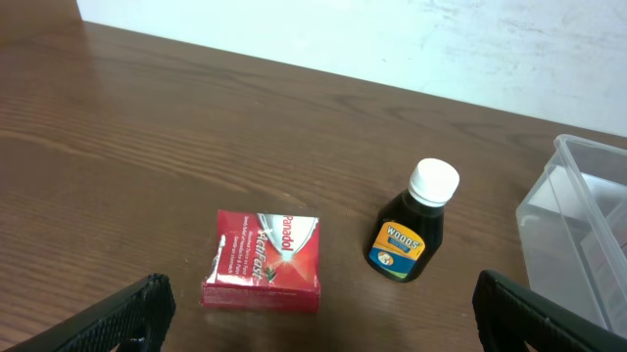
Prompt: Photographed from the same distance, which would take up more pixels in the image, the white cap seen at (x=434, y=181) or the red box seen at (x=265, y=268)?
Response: the red box

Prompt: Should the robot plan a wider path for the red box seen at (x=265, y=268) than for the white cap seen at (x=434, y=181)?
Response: yes

